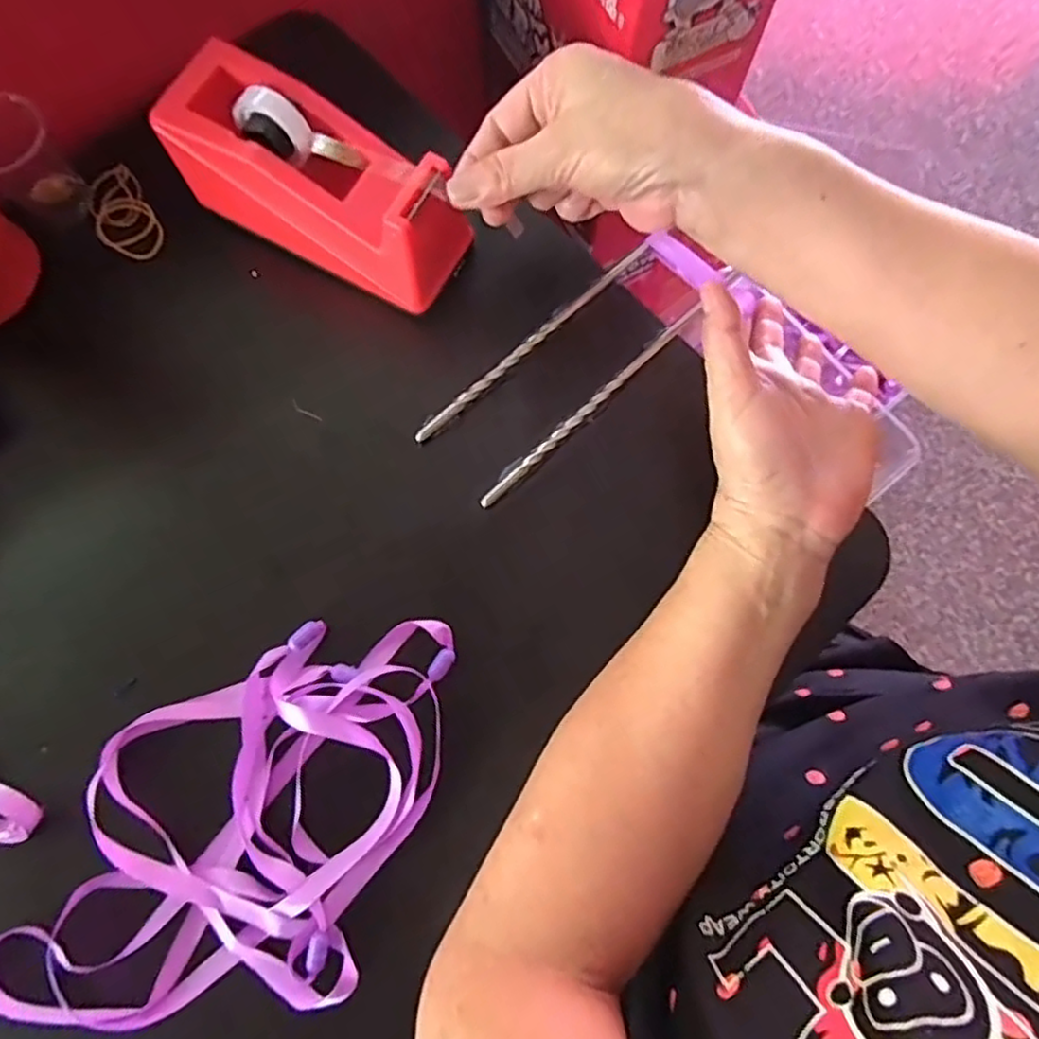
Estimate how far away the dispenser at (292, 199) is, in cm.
35.0
